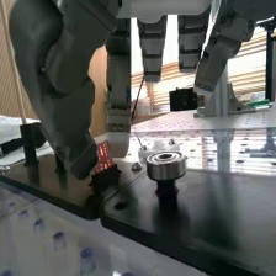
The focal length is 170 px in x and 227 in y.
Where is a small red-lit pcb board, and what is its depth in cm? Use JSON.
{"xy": [105, 157], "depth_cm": 14.4}
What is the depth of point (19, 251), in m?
0.09
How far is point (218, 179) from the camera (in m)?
0.11
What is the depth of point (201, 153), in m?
0.18
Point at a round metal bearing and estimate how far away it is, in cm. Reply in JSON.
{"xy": [165, 165], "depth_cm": 9.5}
